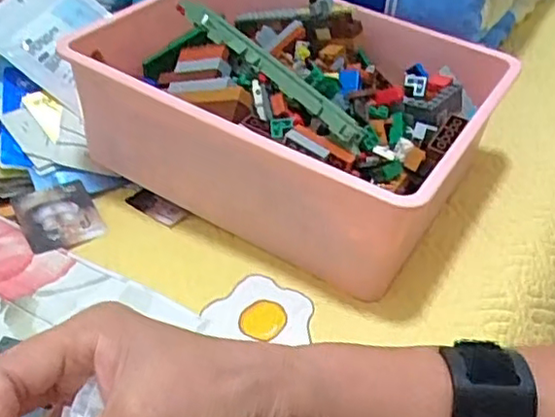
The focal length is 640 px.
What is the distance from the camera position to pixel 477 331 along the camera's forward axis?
0.447 meters

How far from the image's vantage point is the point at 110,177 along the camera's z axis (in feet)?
1.822

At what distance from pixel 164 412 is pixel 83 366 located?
4.6cm

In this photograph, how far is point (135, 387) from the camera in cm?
24.5

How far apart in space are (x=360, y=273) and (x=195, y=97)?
0.607 feet

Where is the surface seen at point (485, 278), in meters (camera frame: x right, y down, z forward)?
(0.155, 0.052, 0.480)

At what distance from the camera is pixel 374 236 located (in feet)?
1.378

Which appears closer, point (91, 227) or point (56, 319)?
point (56, 319)

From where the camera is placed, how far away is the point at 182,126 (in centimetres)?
45.6

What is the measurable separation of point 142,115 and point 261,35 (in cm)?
17.1

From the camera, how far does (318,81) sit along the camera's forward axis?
485 millimetres

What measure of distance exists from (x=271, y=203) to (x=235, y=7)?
10.40 inches

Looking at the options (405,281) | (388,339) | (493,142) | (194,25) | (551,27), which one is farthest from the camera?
(551,27)

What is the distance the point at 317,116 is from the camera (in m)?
0.461

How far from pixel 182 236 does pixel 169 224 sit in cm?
1.8

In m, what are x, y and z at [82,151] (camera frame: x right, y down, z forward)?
(-0.169, -0.050, 0.556)

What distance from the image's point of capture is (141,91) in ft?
1.494

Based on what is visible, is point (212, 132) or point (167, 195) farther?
point (167, 195)

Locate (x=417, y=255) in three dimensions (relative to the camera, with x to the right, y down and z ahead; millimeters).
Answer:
(111, 37, 510)

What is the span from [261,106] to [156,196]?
0.125 metres

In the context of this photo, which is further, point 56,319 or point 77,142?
point 77,142

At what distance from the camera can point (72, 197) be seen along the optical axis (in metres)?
0.533

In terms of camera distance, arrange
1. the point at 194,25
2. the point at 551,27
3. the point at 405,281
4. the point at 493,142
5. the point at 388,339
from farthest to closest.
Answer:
the point at 551,27 > the point at 493,142 > the point at 194,25 > the point at 405,281 > the point at 388,339
